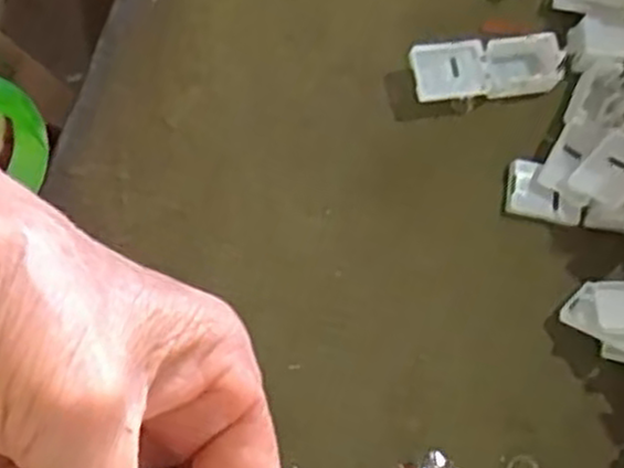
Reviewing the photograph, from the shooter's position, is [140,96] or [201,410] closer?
[201,410]

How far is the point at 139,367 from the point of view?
0.572ft

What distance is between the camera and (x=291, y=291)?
0.274 meters

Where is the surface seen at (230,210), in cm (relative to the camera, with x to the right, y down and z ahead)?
(-2.8, -0.8, 27.6)

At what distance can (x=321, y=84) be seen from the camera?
30.4cm

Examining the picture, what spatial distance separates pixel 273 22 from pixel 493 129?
90 mm

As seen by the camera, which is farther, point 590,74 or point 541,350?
point 590,74

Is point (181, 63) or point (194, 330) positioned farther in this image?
point (181, 63)

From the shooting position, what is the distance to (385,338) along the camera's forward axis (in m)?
0.280

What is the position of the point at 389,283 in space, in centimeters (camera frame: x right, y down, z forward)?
(2.6, 1.7, 28.7)

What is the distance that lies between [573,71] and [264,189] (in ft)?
0.422

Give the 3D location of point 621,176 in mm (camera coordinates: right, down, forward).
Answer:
(106, -19, 296)

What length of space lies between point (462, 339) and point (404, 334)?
0.021 meters

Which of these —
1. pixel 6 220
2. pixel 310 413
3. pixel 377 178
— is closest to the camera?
pixel 6 220

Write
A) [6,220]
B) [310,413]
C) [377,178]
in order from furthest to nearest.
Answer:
[377,178]
[310,413]
[6,220]

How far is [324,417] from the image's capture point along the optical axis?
267mm

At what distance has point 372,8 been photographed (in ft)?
1.044

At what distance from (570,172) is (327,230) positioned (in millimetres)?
89

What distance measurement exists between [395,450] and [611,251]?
4.33 inches

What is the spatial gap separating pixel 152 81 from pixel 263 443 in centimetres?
14.6

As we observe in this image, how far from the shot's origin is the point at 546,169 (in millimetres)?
304

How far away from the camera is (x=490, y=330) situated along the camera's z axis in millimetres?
289

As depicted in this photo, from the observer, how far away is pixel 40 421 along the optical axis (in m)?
0.152
